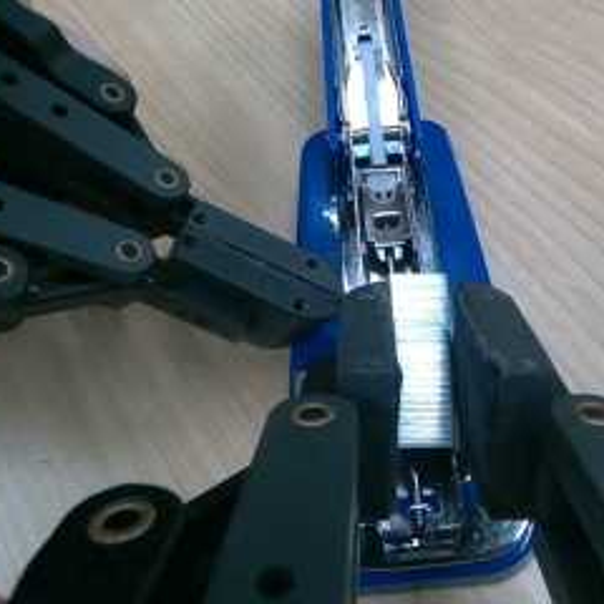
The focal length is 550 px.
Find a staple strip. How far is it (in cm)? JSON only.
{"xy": [421, 361], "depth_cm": 9.4}
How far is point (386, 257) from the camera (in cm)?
13.1
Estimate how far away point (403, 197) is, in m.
0.14
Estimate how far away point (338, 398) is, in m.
0.07
